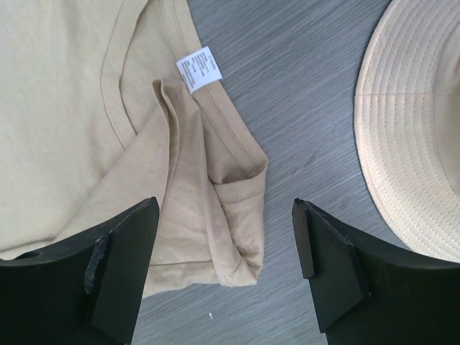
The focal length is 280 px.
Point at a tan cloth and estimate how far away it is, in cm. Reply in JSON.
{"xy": [104, 129], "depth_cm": 25.5}
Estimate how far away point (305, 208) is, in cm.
13.0
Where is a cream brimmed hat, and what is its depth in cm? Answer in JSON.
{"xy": [407, 89], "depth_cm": 20.7}
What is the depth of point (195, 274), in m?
0.28
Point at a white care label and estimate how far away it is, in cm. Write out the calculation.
Location: (198, 68)
Endpoints: (182, 77), (215, 61)
Span in the image = sqrt((215 - 182)^2 + (77 - 61)^2) = 37 px
Real span ≈ 3.1 cm
Depth = focal length * real span / span in the image = 280 * 3.1 / 37 = 23.5 cm
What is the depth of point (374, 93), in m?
0.22
